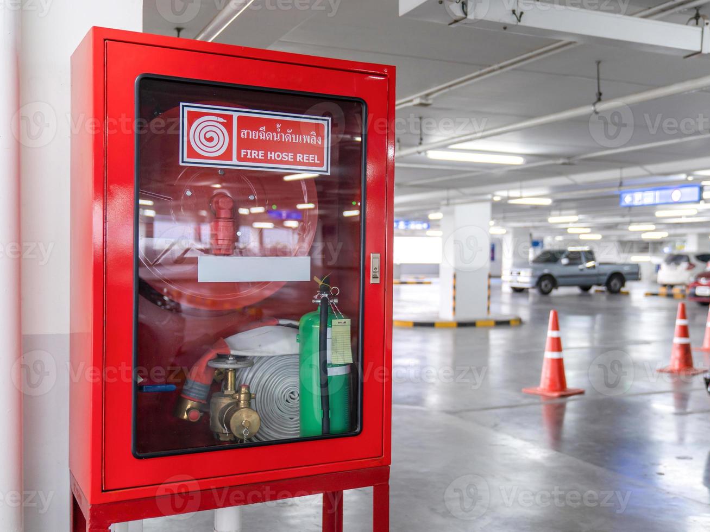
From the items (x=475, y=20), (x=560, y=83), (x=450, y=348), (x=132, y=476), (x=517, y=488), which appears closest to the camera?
(x=132, y=476)

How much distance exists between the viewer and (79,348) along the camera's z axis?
2.29m

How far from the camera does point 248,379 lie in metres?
2.47

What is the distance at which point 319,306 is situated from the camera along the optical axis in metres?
2.51

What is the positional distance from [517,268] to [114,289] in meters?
23.4

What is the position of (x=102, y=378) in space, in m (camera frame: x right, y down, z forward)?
(-0.75, 0.33, 2.08)

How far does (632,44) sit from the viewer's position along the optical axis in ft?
13.4

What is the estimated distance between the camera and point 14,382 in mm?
2256

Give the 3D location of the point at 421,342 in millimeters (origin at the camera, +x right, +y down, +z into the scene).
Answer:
(1084, 1238, 11359)

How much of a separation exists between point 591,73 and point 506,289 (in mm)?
21671

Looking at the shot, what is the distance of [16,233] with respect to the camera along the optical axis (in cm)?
226

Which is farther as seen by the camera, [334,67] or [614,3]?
[614,3]

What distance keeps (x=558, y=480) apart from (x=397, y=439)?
1.34m

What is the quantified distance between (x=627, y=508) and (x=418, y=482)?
3.96 feet

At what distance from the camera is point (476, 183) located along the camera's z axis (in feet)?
48.6

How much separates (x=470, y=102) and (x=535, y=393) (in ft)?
10.4

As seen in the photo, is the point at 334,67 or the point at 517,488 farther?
the point at 517,488

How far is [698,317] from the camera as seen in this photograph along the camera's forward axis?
15856 mm

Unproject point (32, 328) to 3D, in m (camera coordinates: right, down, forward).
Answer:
(-1.11, 0.22, 2.43)

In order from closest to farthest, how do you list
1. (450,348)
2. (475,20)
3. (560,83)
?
(475,20), (560,83), (450,348)

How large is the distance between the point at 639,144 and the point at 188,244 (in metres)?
9.22

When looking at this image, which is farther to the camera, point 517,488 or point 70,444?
point 517,488

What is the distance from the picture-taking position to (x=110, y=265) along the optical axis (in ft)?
6.82
